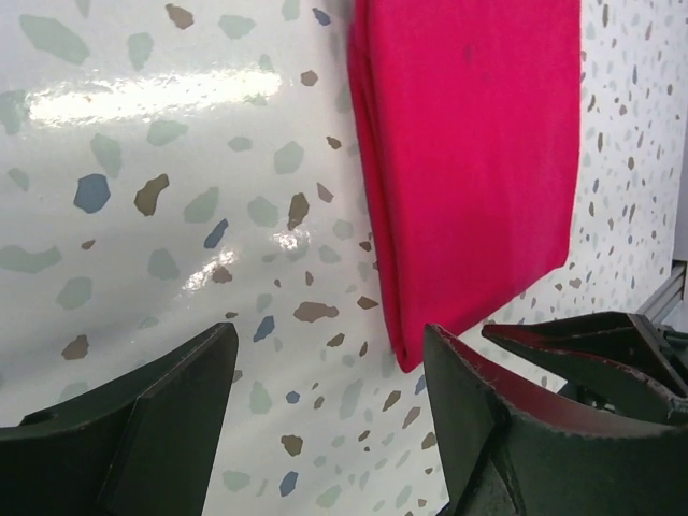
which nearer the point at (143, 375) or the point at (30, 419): The point at (30, 419).
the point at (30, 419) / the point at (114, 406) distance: 12 mm.
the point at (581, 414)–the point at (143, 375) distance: 90 mm.
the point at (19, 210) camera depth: 152 mm.
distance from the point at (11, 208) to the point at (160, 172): 54 mm.
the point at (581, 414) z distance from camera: 73 mm.
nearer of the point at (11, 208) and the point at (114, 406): The point at (114, 406).
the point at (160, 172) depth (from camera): 179 mm.
